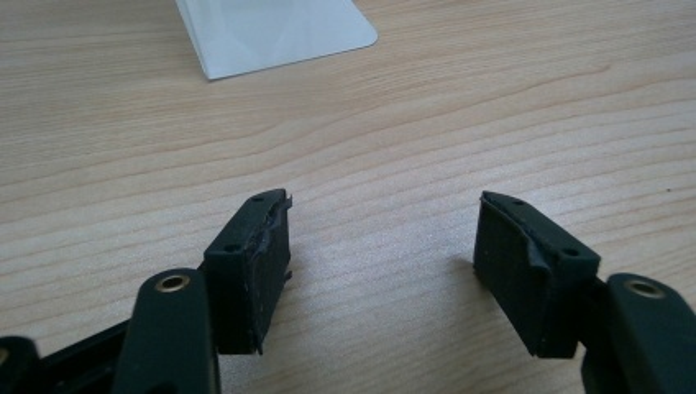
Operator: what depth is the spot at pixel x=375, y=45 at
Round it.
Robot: ~7 inches
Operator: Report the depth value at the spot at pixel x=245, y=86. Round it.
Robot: ~6 inches
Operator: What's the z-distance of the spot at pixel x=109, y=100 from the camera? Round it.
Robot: ~6 inches
